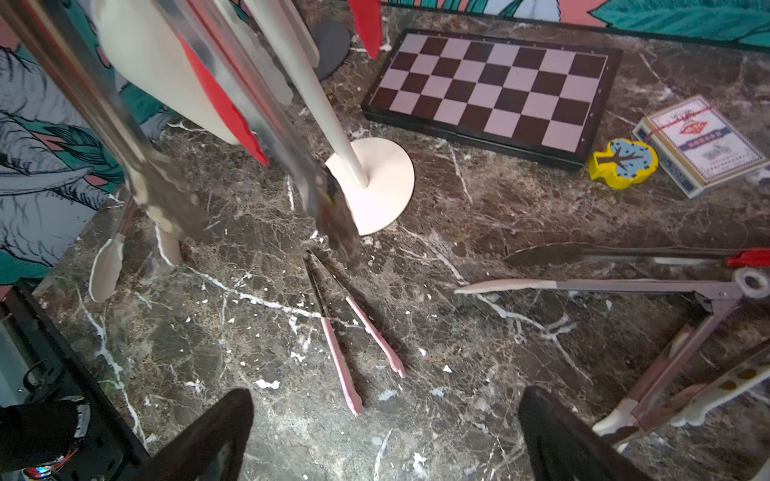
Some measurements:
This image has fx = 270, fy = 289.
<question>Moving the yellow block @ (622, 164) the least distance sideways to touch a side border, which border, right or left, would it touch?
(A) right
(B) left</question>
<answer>(A) right</answer>
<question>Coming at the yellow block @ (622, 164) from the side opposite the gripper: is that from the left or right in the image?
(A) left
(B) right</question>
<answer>(B) right</answer>
